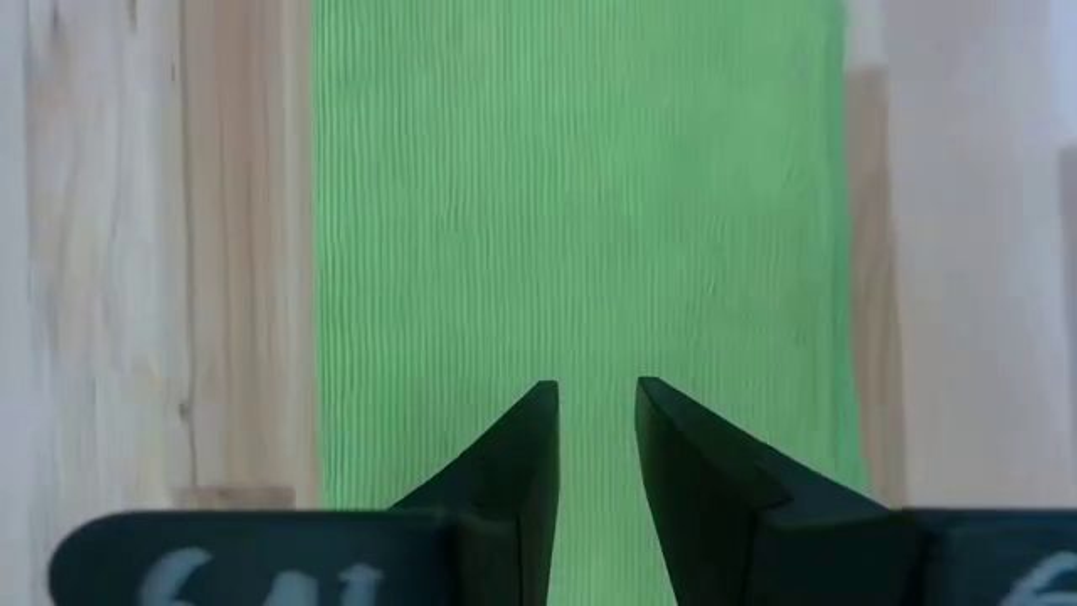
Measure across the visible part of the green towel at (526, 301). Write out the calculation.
True size ≈ 16.1 cm
Edge pixels: (317, 304), (848, 298)
Apparent size = sqrt((848 - 317)^2 + (304 - 298)^2) = 531 px
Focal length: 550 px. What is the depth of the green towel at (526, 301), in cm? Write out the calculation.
Depth = focal length * true size / apparent size = 550 * 16.1 / 531 = 16.7 cm
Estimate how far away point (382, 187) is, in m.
0.169
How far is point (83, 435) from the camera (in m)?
0.176
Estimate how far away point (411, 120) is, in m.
0.169
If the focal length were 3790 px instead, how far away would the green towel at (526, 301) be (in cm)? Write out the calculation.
Depth = focal length * true size / apparent size = 3790 * 16.1 / 531 = 114.9 cm
